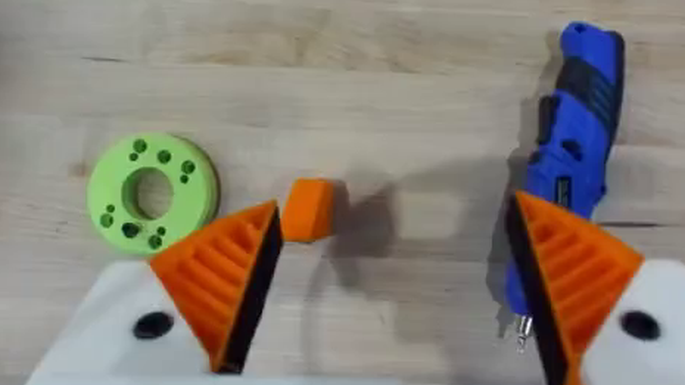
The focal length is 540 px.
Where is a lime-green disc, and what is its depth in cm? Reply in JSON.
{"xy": [159, 152], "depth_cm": 38.4}
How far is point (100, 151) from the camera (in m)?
0.406
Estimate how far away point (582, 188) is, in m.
0.354
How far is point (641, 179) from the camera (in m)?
0.394
